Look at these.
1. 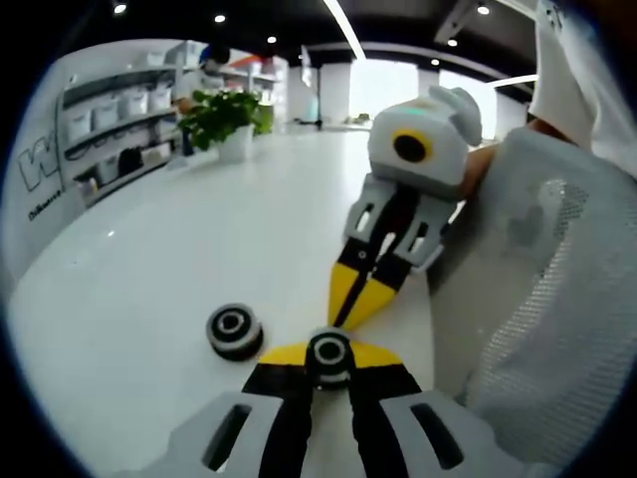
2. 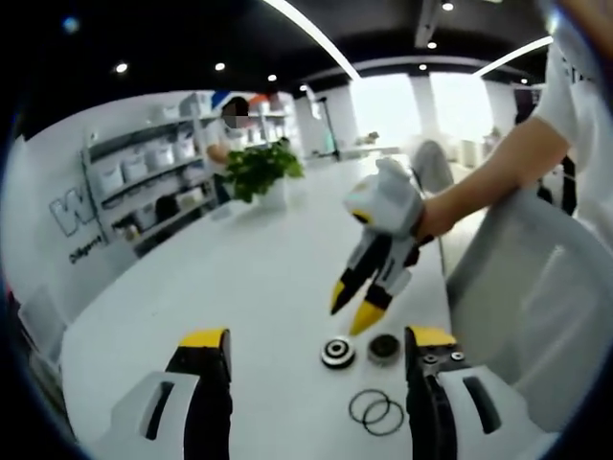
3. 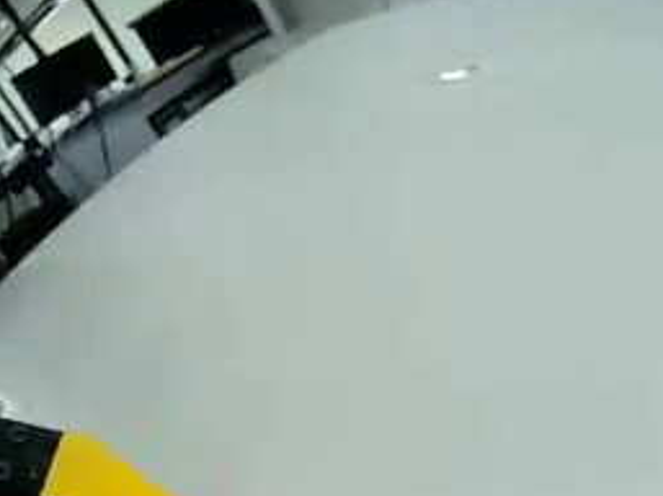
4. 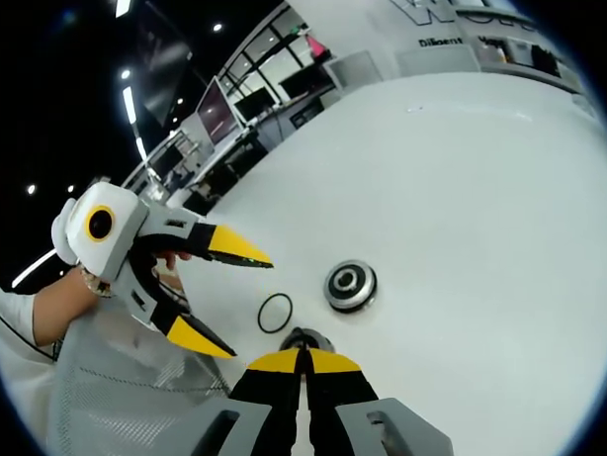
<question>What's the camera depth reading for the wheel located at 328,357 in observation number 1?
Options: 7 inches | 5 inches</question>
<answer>5 inches</answer>
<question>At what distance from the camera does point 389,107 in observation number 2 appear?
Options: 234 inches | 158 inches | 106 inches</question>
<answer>158 inches</answer>
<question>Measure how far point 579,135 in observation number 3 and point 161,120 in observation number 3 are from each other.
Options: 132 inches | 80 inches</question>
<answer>80 inches</answer>
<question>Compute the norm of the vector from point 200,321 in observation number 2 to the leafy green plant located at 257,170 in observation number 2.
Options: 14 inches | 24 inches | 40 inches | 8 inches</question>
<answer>24 inches</answer>
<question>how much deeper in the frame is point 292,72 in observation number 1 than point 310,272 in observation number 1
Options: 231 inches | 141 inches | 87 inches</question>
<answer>141 inches</answer>
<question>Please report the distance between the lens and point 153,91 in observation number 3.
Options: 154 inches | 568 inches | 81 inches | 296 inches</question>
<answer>81 inches</answer>
